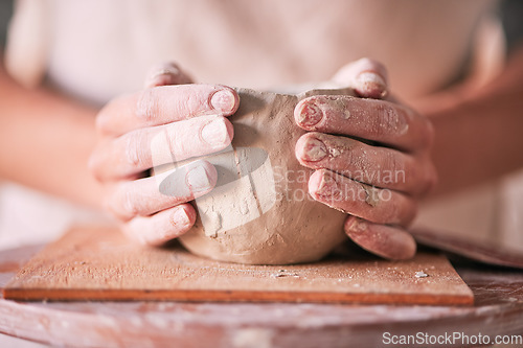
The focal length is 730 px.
How broad is the clay sculpture? Tell me briefly.
Answer:
Measured across, the clay sculpture comes to 8 centimeters.
From where this photo was taken, how far away is the clay sculpture? Tell me briefly.
Answer:
The clay sculpture has a depth from the camera of 35 centimeters.
